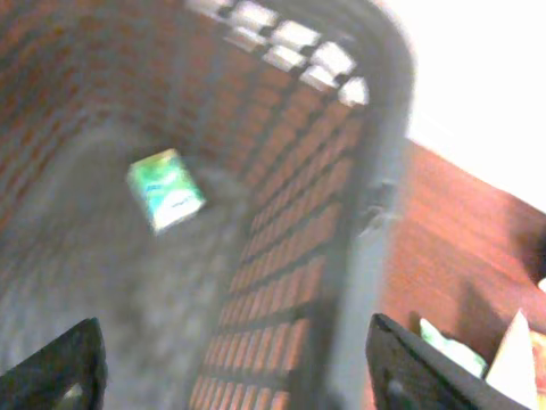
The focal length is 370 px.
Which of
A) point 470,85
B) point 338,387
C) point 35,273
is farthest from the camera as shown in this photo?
point 470,85

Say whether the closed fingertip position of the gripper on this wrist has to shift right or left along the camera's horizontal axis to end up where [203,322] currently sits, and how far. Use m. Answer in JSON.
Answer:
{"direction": "left", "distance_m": 0.062}

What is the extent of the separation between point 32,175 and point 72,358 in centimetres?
36.5

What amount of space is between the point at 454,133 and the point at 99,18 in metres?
0.520

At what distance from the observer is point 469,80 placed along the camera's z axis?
0.520 metres

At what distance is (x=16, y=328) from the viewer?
31.9 cm

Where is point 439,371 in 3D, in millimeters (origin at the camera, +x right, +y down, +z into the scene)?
(31, 31, 71)

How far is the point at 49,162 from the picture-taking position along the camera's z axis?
0.381 metres

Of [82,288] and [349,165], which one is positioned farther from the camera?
[82,288]

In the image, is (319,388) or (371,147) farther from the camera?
(371,147)

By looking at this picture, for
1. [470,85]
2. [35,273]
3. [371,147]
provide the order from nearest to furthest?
[371,147] < [35,273] < [470,85]

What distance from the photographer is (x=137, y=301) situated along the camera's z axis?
36.2 cm

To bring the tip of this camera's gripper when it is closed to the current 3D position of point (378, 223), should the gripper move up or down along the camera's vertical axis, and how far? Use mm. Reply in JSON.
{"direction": "up", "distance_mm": 26}

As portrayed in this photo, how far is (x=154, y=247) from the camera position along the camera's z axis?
39.0cm

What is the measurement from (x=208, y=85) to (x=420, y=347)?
30.8 centimetres

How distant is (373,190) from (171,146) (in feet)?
1.021

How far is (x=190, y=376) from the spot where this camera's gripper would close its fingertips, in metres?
0.297

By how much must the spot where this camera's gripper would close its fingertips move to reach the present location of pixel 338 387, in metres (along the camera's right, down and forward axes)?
(0.033, 0.030, 0.037)

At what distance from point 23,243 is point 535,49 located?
613 millimetres

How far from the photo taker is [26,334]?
32.0 cm

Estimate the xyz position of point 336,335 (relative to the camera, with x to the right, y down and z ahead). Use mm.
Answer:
(24, 50, 143)

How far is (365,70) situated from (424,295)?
363mm

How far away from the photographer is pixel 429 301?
0.506 meters

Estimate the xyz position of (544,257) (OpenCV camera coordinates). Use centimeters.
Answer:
(40.1, 7.9, 58.4)

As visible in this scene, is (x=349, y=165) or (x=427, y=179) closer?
(x=349, y=165)

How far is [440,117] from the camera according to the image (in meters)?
0.583

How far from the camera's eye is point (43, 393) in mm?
64
